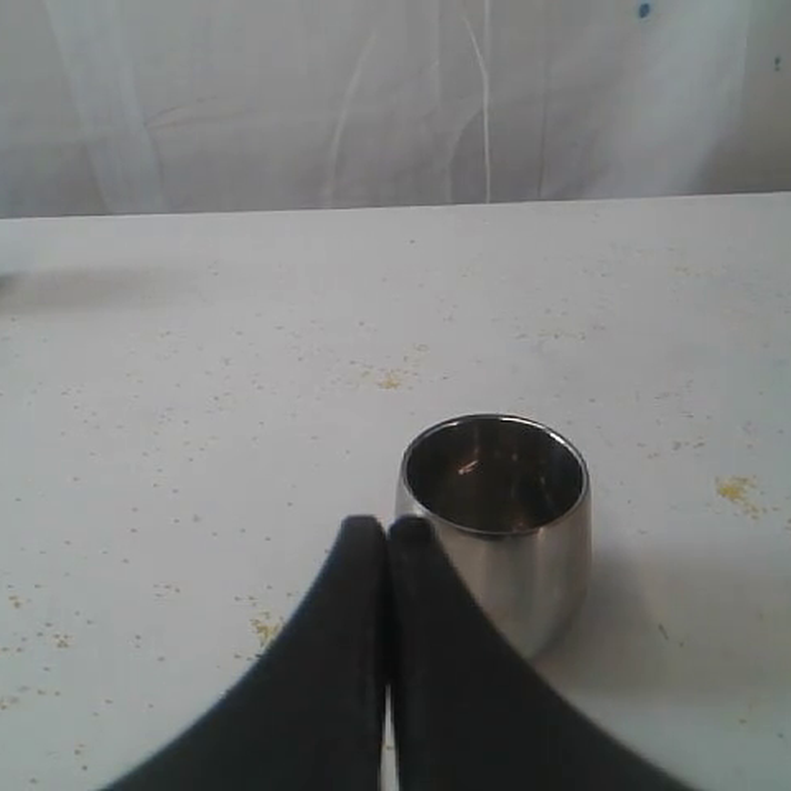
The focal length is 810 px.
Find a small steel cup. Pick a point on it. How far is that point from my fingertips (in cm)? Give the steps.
Where the fingertips would meet: pixel (386, 576), depth: about 12.0 cm
Small steel cup: pixel (496, 513), depth: about 33.3 cm
Ahead = object depth - fingertip depth = 33.3 - 12.0 = 21.3 cm
Right of the fingertips: about 4.8 cm
Down from the fingertips: about 3.1 cm
Straight-line distance = sqrt(ahead^2 + right^2 + down^2) = sqrt(21.3^2 + 4.8^2 + 3.1^2) = 22.1 cm
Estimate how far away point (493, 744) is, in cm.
6.5
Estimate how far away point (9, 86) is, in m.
0.745
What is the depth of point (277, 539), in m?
0.365
